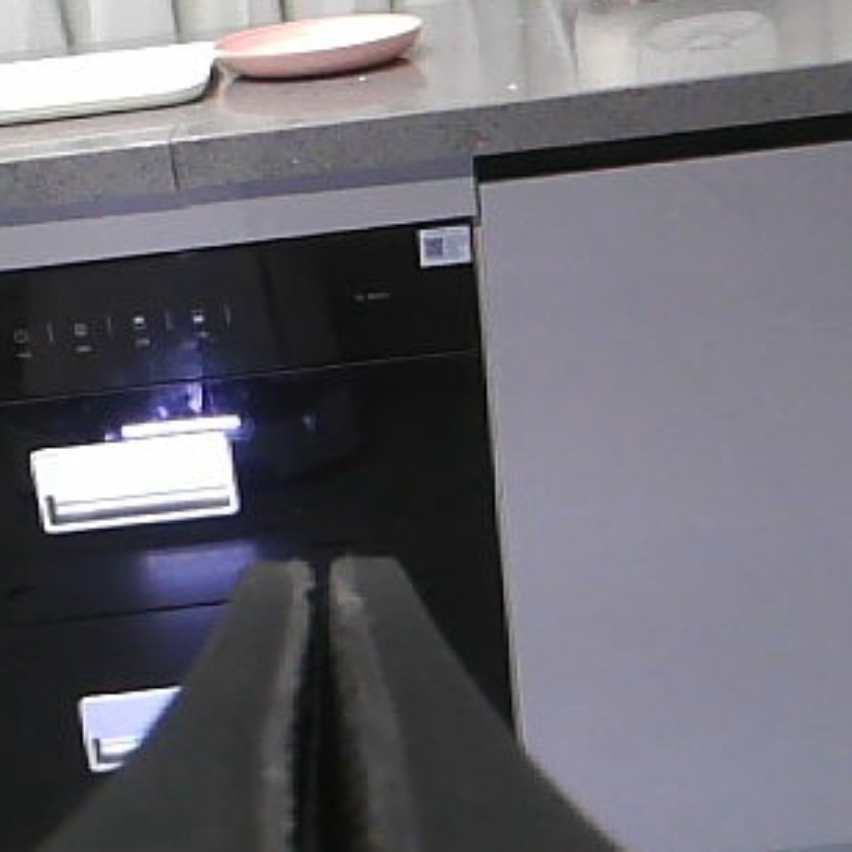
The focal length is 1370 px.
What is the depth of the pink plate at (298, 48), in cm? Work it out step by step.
True size ≈ 19.0 cm
Endpoints: (220, 57), (418, 35)
Size in the image = √((418 - 220)² + (57 - 35)²) = 199 px
Depth = focal length · true size / size in the image = 1370 · 19.0 / 199 = 130.8 cm
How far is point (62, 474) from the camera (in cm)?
114.8
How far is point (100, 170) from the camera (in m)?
1.05
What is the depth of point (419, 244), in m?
1.08
